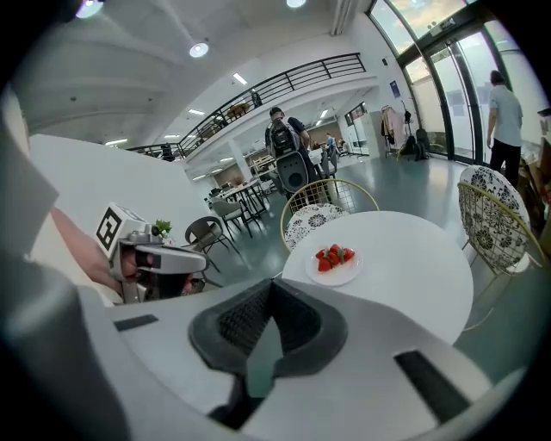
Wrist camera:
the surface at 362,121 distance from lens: 11.8 ft
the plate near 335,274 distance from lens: 1.0 ft
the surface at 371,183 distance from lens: 7.6 ft
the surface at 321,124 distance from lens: 16.1 ft
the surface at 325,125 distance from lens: 16.0 ft
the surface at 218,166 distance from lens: 17.4 ft
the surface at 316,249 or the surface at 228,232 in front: the surface at 316,249
